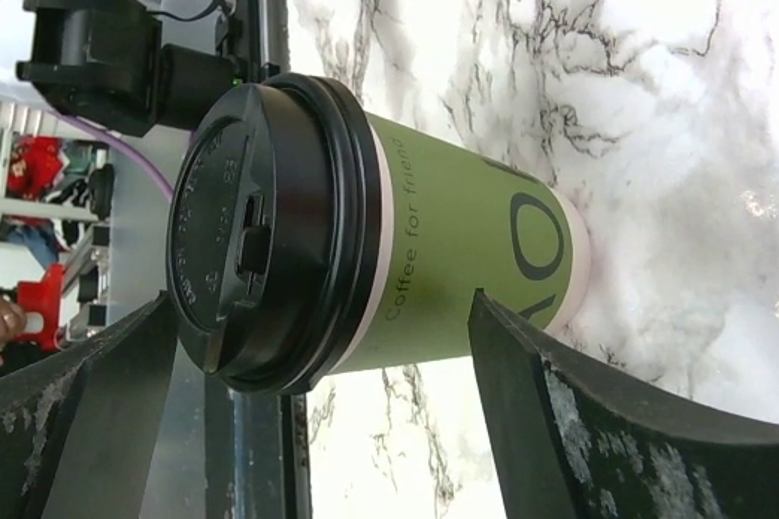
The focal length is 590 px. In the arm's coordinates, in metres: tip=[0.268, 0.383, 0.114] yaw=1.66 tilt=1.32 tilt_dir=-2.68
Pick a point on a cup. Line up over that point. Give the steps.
Cup: pixel (336, 236)
Spot straight below the gripper: (321, 313)
Error right in the image ≈ 0.024 m
Error up in the image ≈ 0.013 m
Image right, in the arm's axes = (cos(yaw), sin(yaw)) = (cos(1.66), sin(1.66)) = (-0.089, 0.996)
Image up, in the arm's axes = (-sin(yaw), cos(yaw)) = (-0.996, -0.089)
Move = error right × image right + error up × image up = 0.024 × (-0.089, 0.996) + 0.013 × (-0.996, -0.089) = (-0.015, 0.023) m
Goal = tip + move = (0.268, 0.383) + (-0.015, 0.023) = (0.253, 0.406) m
Distance to move = √((-0.015)² + 0.023²) = 0.027 m
Lined up before the move (within 0.02 m)? 0.027 ≥ 0.02, so no
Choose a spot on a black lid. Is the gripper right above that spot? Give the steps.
Black lid: pixel (276, 202)
Spot straight below the gripper: (321, 313)
Error right in the image ≈ 0.023 m (measured parallel to the ground, though from here the point appears left of the landing spot)
Error up in the image ≈ 0.019 m
Image right, in the arm's axes = (cos(yaw), sin(yaw)) = (cos(1.66), sin(1.66)) = (-0.089, 0.996)
Image up, in the arm's axes = (-sin(yaw), cos(yaw)) = (-0.996, -0.089)
Move = error right × image right + error up × image up = 0.023 × (-0.089, 0.996) + 0.019 × (-0.996, -0.089) = (-0.021, 0.021) m
Goal = tip + move = (0.268, 0.383) + (-0.021, 0.021) = (0.247, 0.404) m
Distance to move = √((-0.021)² + 0.021²) = 0.030 m
Lined up (within 0.02 m)? 0.030 ≥ 0.02, so no
